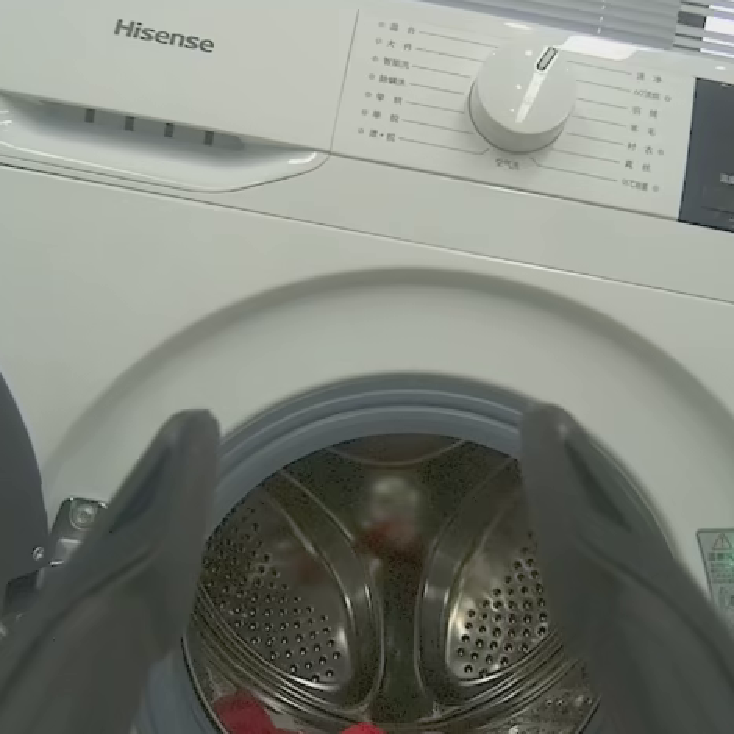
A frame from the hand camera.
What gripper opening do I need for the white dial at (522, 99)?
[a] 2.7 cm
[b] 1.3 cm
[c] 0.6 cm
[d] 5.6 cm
d
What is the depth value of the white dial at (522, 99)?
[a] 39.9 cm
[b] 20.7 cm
a
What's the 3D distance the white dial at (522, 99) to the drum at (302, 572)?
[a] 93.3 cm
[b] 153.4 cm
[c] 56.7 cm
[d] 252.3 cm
c
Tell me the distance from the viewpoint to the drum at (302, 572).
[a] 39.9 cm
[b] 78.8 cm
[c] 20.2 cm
b
